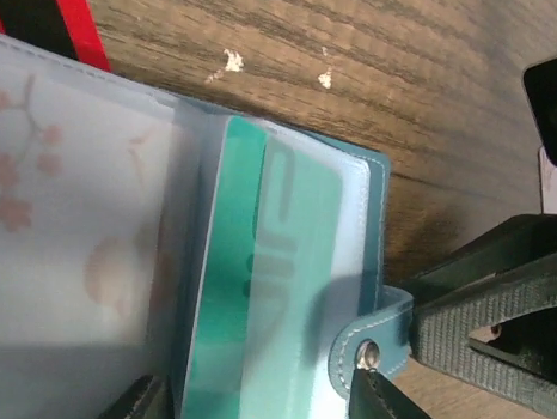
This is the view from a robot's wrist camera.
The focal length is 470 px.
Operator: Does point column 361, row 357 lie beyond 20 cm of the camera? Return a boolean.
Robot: False
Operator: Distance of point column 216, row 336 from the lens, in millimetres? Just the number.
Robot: 96
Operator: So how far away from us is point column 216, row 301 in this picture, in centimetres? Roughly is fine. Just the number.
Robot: 9
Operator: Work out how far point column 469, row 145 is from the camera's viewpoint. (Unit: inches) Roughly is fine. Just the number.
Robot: 8
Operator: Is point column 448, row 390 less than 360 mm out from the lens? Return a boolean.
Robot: True
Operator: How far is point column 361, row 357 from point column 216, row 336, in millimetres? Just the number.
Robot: 46
